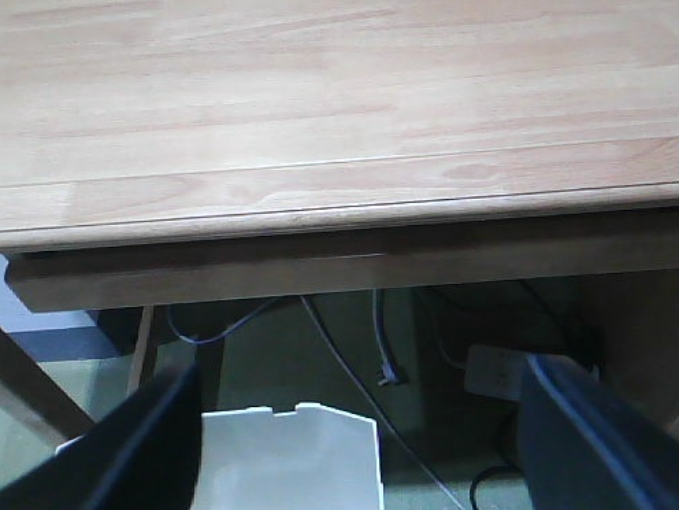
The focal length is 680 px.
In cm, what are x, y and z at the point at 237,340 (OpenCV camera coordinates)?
(-19.1, 16.2, 129.1)

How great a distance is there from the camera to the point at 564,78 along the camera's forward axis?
52.7cm

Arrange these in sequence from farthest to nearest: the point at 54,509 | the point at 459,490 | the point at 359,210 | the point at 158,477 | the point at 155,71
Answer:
the point at 459,490 > the point at 155,71 > the point at 359,210 > the point at 158,477 > the point at 54,509

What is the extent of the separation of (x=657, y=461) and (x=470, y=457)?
1095mm

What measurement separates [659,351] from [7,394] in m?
0.773

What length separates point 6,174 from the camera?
504mm

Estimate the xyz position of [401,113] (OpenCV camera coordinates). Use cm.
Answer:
(4.9, -11.0, 51.9)

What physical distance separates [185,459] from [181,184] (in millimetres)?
402

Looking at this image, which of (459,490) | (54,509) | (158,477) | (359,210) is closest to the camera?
(54,509)

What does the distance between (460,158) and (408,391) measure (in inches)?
30.52

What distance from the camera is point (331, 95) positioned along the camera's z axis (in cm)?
53.7

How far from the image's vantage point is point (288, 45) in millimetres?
575

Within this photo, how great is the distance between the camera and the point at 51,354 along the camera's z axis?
1.255m

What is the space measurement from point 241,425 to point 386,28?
405mm

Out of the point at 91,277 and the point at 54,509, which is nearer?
the point at 54,509

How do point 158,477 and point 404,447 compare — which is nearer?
point 158,477

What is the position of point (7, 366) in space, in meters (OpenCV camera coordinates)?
(-0.324, 0.109, 0.684)

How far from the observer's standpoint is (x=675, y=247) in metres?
0.518

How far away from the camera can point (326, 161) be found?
1.623 ft

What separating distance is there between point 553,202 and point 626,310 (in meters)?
0.616

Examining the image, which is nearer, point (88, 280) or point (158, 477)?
point (158, 477)

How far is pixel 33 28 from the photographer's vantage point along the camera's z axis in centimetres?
60.9

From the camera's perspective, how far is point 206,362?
4.183 ft
